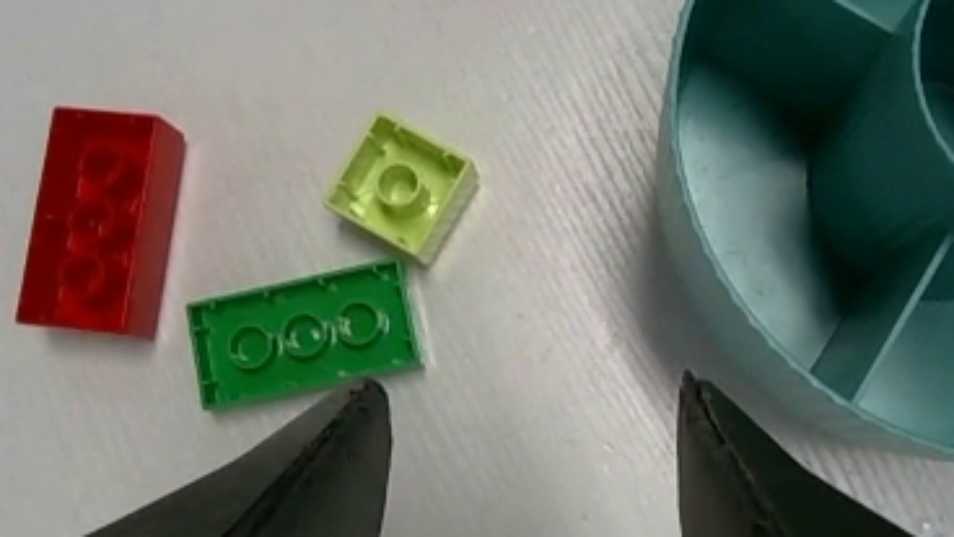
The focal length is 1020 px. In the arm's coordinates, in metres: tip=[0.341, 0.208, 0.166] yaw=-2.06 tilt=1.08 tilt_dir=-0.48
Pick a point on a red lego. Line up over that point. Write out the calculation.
Red lego: at (97, 255)
Where the gripper would land: (555, 445)
Offset right in the image ~ -0.130 m
Offset up in the image ~ 0.050 m
Image right, in the arm's axes = (cos(yaw), sin(yaw)) = (cos(-2.06), sin(-2.06)) = (-0.470, -0.883)
Image up, in the arm's axes = (-sin(yaw), cos(yaw)) = (0.883, -0.470)
Move = offset right * image right + offset up * image up = -0.130 * (-0.470, -0.883) + 0.050 * (0.883, -0.470) = (0.105, 0.091) m
New position = tip + move = (0.341, 0.208) + (0.105, 0.091) = (0.446, 0.299) m
Distance to move = sqrt(0.105**2 + 0.091**2) = 0.139 m
Already lined up (within 0.02 m)? 0.139 >= 0.02, so no
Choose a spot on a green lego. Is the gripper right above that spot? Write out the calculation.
Green lego: at (327, 328)
Where the gripper would land: (555, 445)
Offset right in the image ~ -0.066 m
Offset up in the image ~ 0.033 m
Image right, in the arm's axes = (cos(yaw), sin(yaw)) = (cos(-2.06), sin(-2.06)) = (-0.470, -0.883)
Image up, in the arm's axes = (-sin(yaw), cos(yaw)) = (0.883, -0.470)
Move = offset right * image right + offset up * image up = -0.066 * (-0.470, -0.883) + 0.033 * (0.883, -0.470) = (0.060, 0.043) m
New position = tip + move = (0.341, 0.208) + (0.060, 0.043) = (0.401, 0.251) m
Distance to move = sqrt(0.060**2 + 0.043**2) = 0.074 m
Lined up (within 0.02 m)? 0.074 >= 0.02, so no
